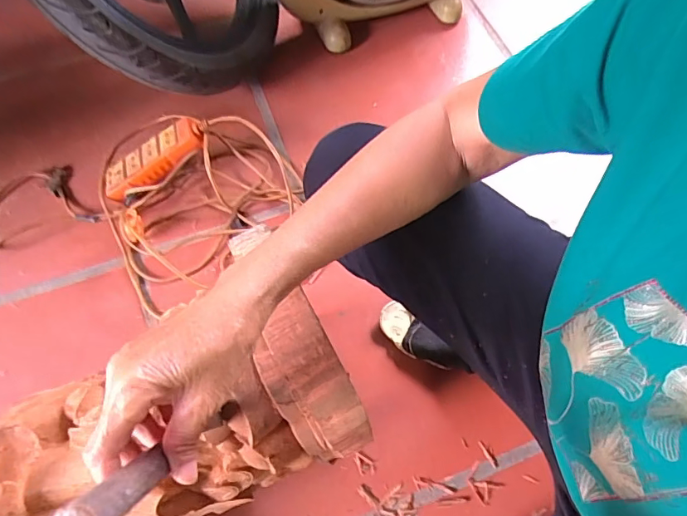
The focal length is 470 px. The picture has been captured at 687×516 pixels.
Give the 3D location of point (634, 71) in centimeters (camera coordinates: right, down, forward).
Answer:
(14.7, -9.3, 22.9)

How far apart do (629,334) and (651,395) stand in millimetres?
42

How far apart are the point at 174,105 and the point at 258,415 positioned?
0.72 m

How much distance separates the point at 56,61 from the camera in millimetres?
994

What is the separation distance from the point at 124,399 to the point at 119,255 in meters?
0.60

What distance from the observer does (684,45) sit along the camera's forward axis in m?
0.20

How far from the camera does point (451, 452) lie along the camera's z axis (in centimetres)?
62.1

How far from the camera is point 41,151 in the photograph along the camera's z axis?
3.114 ft

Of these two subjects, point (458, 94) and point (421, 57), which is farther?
point (421, 57)

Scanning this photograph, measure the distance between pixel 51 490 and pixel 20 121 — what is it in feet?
2.67

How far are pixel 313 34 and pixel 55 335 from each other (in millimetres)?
733

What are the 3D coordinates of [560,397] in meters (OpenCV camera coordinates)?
(0.162, 0.104, 0.327)

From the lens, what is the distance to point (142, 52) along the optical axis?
29.39 inches

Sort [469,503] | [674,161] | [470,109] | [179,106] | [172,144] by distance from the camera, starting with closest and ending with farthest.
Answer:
[674,161], [470,109], [469,503], [172,144], [179,106]

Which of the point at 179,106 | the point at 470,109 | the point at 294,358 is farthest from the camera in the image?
the point at 179,106

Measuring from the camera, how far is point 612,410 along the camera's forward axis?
284mm

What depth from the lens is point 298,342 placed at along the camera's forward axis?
0.42m

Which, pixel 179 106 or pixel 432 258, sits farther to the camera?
pixel 179 106

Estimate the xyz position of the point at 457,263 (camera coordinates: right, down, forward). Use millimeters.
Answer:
(106, 6, 420)

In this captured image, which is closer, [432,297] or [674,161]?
[674,161]

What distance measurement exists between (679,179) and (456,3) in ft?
3.19

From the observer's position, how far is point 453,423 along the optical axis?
640 millimetres

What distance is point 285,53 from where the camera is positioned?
3.279 ft
